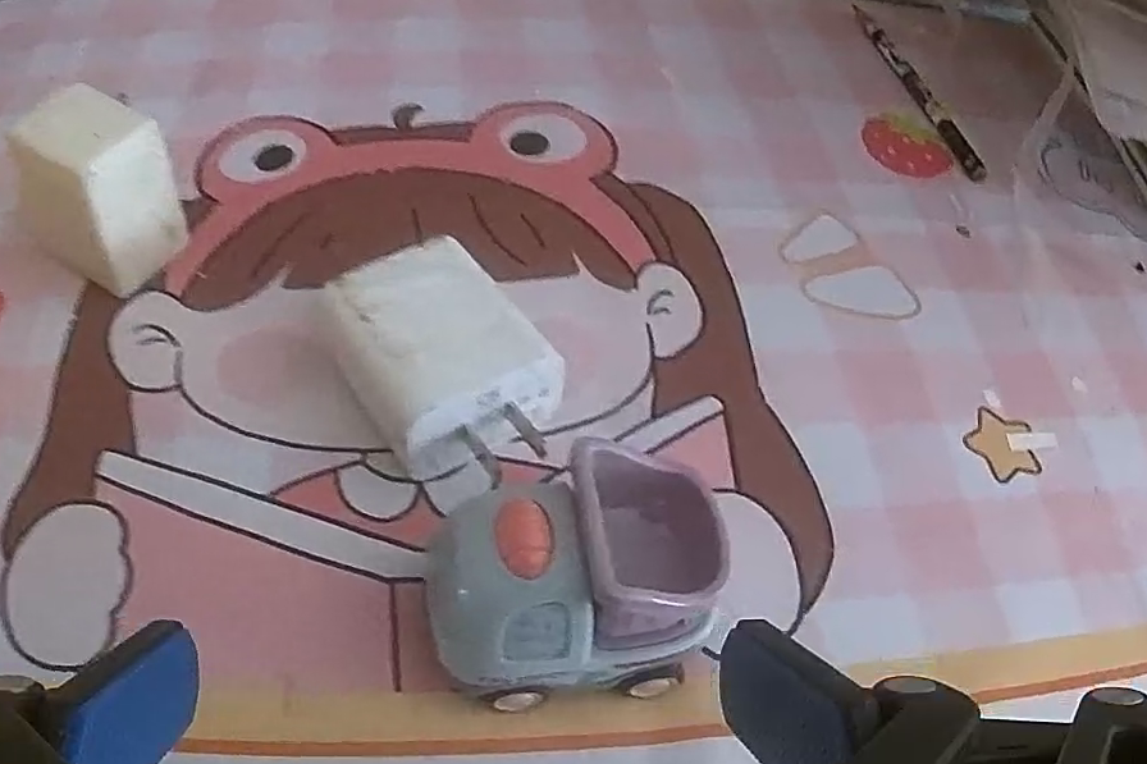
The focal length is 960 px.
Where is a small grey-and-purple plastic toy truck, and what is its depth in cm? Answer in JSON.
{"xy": [595, 580], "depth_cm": 16.9}
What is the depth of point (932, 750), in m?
0.072
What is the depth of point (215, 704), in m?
0.196
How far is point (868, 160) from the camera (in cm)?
31.4
